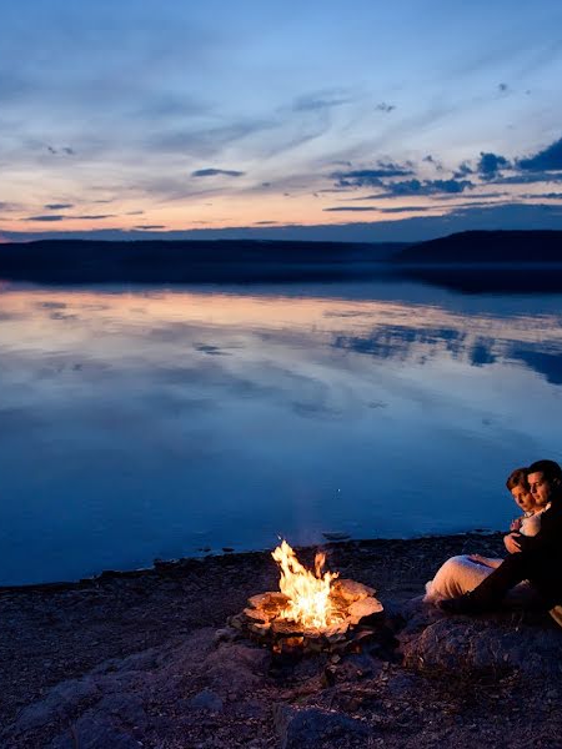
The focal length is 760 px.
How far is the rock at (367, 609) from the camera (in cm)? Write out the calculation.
Edge pixels: (346, 618), (381, 602)
Actual span ≈ 37.0 cm
Span in pixels = √((381 - 346)² + (618 - 602)²) = 38 px
Depth = focal length × actual span / span in pixels = 760 × 37.0 / 38 = 740.0 cm
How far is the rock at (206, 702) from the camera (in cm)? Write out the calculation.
Edge pixels: (189, 701), (223, 701)
Actual span ≈ 28.2 cm
Span in pixels = 223 - 189 = 34 px
Depth = focal length × actual span / span in pixels = 760 × 28.2 / 34 = 630.4 cm
